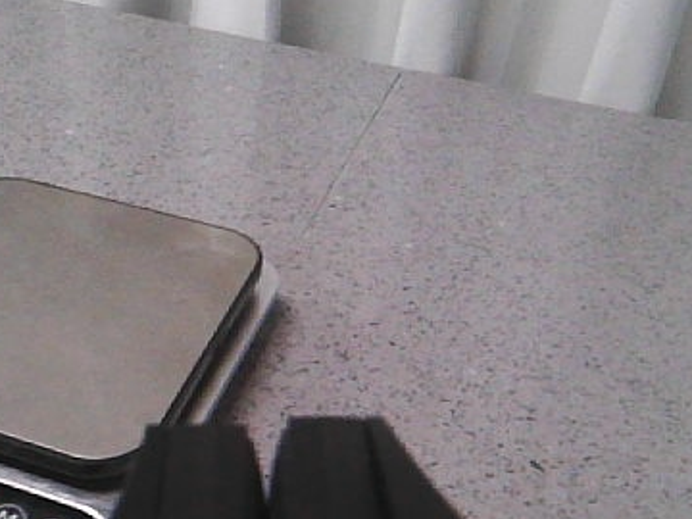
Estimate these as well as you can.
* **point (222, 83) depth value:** 61.3 cm
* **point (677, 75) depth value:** 65.2 cm
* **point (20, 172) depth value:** 48.4 cm
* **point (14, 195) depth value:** 39.6 cm
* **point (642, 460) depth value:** 36.9 cm
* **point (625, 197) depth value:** 54.7 cm
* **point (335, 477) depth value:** 9.8 cm
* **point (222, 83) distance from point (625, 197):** 25.7 cm
